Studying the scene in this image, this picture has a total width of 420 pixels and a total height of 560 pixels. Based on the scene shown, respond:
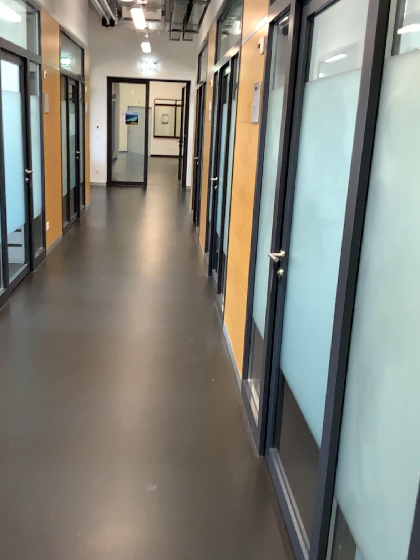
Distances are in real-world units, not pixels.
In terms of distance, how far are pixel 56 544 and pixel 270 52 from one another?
2165 mm

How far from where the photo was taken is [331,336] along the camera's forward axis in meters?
1.69

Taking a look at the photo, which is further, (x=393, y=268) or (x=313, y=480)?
(x=313, y=480)

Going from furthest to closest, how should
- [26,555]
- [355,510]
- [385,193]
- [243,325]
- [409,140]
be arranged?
[243,325] > [26,555] > [355,510] > [385,193] > [409,140]

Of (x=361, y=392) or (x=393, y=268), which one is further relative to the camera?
(x=361, y=392)

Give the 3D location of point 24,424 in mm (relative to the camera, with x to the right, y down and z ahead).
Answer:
(-949, 736, 2908)

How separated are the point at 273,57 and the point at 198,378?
1.97 meters

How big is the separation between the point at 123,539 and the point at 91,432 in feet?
2.53

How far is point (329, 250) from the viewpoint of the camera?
1.88 meters

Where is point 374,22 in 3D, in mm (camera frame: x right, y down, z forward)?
(405, -632, 1380)

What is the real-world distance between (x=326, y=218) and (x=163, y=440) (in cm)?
152

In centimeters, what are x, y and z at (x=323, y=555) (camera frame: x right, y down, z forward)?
(36, 87, 185)

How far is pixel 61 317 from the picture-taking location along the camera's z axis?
14.6ft

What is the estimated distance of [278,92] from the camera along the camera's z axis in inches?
94.6

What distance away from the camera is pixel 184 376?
3.59 m

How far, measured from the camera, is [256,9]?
339 cm

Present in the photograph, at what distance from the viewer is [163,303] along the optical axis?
16.2 feet

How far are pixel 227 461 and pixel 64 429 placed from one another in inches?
33.2

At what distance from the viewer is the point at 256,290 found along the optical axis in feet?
10.5

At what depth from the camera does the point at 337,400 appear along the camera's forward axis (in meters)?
1.69

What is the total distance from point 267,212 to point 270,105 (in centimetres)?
47

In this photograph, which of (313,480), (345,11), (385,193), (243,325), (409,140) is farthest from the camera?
(243,325)

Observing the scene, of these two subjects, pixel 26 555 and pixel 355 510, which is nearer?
pixel 355 510
